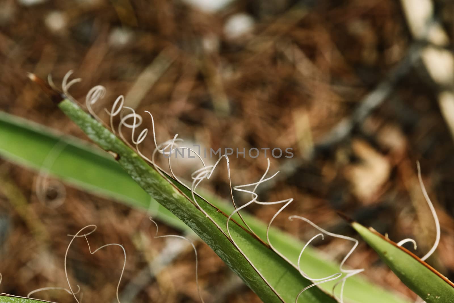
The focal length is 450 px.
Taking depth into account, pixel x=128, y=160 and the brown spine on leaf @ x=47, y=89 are 4.3 centimetres apart.
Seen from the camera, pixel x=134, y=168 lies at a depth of 17.2 centimetres.
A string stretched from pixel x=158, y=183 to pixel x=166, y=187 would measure 0.4 centimetres.
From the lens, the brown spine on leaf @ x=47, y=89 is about 17.6 centimetres away.
